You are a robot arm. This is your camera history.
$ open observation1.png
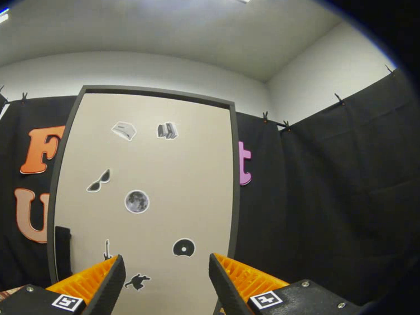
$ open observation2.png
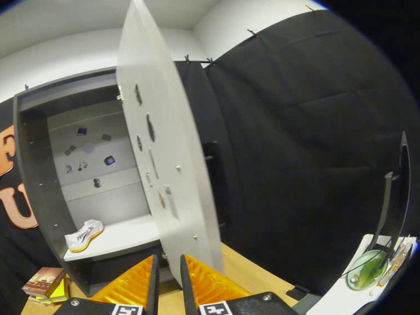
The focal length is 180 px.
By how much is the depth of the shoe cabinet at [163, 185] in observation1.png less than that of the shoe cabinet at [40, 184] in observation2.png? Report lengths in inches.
2.3 inches.
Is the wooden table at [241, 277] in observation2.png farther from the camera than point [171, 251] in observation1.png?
Yes.
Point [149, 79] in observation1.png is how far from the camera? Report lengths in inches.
53.0 inches.
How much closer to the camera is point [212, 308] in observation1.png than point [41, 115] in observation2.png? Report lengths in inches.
8.2 inches.
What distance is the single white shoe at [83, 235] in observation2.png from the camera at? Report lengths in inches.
16.4 inches.
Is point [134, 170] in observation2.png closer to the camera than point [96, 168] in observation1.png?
No.
